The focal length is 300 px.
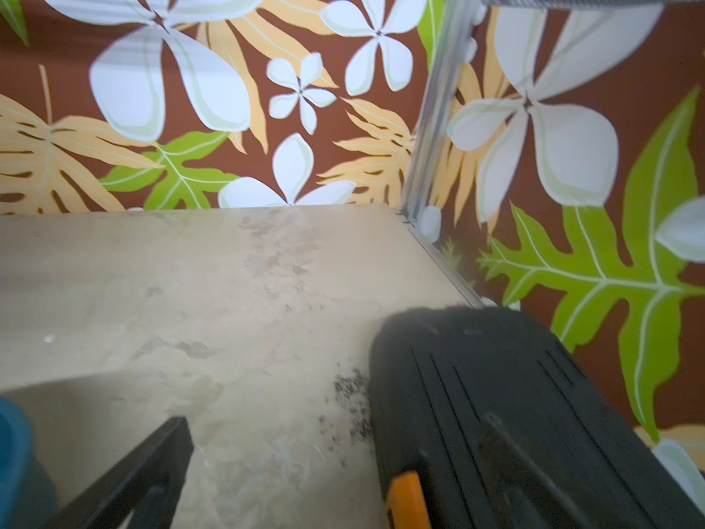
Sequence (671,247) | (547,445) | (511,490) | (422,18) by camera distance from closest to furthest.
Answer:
(511,490)
(547,445)
(671,247)
(422,18)

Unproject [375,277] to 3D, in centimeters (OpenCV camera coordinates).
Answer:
(2.6, 1.4, 36.7)

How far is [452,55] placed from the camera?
43.1 cm

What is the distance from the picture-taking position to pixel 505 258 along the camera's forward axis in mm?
395

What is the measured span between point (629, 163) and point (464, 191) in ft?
0.674

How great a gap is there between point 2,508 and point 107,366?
0.134m

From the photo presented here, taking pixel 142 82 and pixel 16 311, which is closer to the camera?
pixel 16 311

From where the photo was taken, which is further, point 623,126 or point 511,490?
point 623,126

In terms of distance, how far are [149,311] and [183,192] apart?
22.7 cm

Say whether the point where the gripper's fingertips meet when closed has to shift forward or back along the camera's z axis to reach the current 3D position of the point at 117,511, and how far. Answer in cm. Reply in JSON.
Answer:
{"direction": "back", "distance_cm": 3.2}

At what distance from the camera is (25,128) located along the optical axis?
339mm

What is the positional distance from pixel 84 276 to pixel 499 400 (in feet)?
1.303

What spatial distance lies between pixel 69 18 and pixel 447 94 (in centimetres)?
47.9

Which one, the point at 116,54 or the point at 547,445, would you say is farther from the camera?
the point at 116,54

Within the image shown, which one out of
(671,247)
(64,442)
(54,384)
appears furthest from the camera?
(671,247)

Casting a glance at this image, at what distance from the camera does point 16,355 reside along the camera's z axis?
0.729 feet

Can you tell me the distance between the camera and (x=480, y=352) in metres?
0.205

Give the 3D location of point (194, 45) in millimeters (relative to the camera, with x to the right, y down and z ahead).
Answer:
(-196, -252, 351)

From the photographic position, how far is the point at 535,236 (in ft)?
1.154

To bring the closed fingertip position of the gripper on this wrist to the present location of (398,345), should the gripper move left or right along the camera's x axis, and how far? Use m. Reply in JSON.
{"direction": "right", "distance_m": 0.037}

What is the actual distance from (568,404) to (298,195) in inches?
16.75

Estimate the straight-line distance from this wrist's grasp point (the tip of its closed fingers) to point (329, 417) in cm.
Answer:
14.3

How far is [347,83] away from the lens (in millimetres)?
430

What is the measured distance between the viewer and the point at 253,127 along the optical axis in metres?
0.420

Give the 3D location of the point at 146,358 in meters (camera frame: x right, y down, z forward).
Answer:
(-0.175, 0.074, 0.238)

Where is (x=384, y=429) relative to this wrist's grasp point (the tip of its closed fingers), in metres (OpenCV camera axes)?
(0.026, 0.045, 0.091)

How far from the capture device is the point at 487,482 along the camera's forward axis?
0.092m
